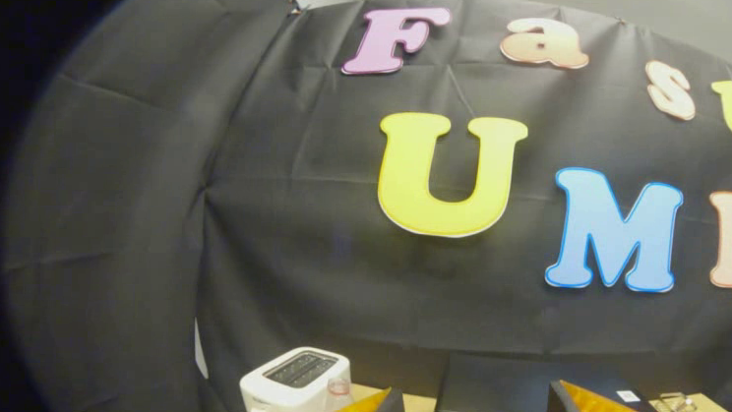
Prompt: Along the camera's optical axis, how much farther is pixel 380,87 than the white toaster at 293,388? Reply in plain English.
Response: The range offset of pixel 380,87 beyond the white toaster at 293,388 is 422 millimeters.

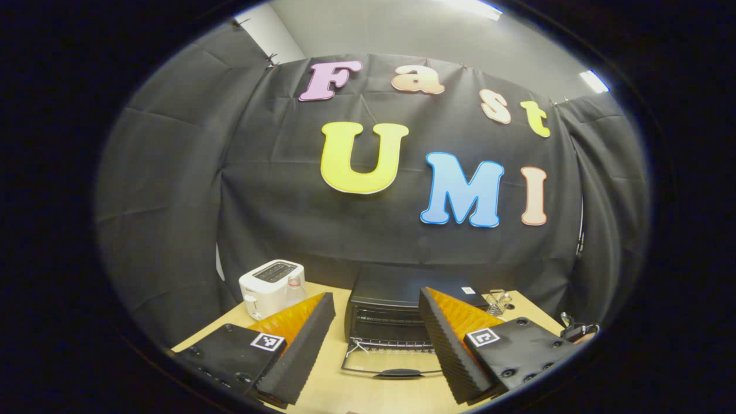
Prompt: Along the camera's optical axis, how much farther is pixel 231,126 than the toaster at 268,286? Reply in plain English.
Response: The range offset of pixel 231,126 beyond the toaster at 268,286 is 288 millimeters.

